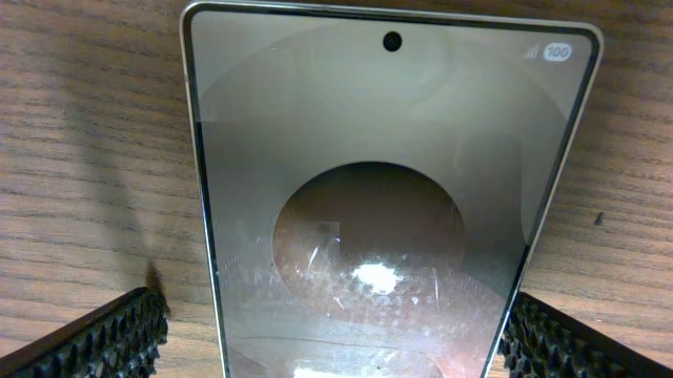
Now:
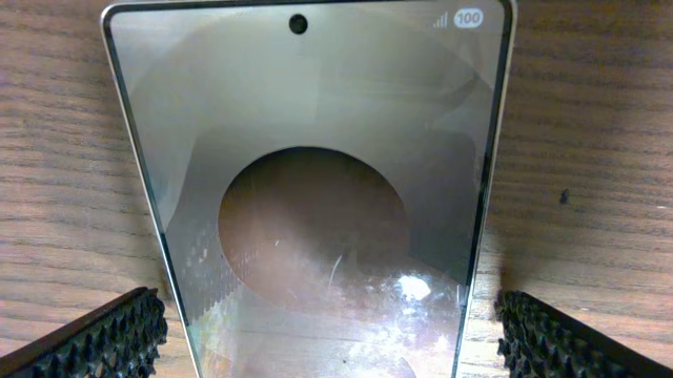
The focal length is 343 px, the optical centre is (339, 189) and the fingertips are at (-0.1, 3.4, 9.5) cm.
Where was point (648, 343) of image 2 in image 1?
[648, 352]
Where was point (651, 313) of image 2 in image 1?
[655, 325]
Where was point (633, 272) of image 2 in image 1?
[646, 289]
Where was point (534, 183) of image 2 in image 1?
[574, 205]
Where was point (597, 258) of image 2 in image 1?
[617, 275]
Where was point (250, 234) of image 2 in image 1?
[305, 244]
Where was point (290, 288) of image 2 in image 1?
[338, 297]
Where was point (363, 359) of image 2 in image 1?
[397, 366]
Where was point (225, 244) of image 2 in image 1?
[278, 252]
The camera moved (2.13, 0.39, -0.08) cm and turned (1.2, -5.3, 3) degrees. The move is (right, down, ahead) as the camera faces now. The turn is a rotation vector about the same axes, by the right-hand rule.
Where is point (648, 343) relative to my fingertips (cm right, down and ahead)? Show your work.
Match in image 1: (648, 352)
Lens distortion: small
With the camera's turn undone = (648, 352) rotated by (-1.2, 5.3, -3) degrees = (724, 358)
Parallax in x = 724 - 648 = 76 px
Pixels from centre = 724 - 339 = 385 px
Depth = (focal length * move right - pixels from centre * move ahead) / parallax = (343 * 2.13 - 385 * (-0.08)) / 76 = (730.59 - (-30.8)) / 76 = 761.39 / 76 = 10.0 cm
Right of the camera = (x - centre x) * depth / focal length = (648 - 339) * 10.0 / 343 = 9.0 cm
Down from the camera = (y - centre y) * depth / focal length = (343 - 189) * 10.0 / 343 = 4.5 cm
From the fingertips = (right, down, depth) - fingertips = (9.0, 4.5, 10.0) - (-0.1, 3.4, 9.5) = (9.1, 1.1, 0.5) cm
Is that point where the fingertips would close? no
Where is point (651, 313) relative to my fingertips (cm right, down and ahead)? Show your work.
Match in image 1: (655, 325)
Lens distortion: small
With the camera's turn undone = (655, 325) rotated by (-1.2, 5.3, -3) degrees = (731, 328)
Parallax in x = 731 - 651 = 80 px
Pixels from centre = 731 - 339 = 392 px
Depth = (focal length * move right - pixels from centre * move ahead) / parallax = (343 * 2.13 - 392 * (-0.08)) / 80 = (730.59 - (-31.36)) / 80 = 761.95 / 80 = 9.5 cm
Right of the camera = (x - centre x) * depth / focal length = (651 - 339) * 9.5 / 343 = 8.6 cm
Down from the camera = (y - centre y) * depth / focal length = (313 - 189) * 9.5 / 343 = 3.4 cm
From the fingertips = (right, down, depth) - fingertips = (8.6, 3.4, 9.5) - (-0.1, 3.4, 9.5) = (8.7, 0.0, 0.0) cm
Is that point where the fingertips would close? no
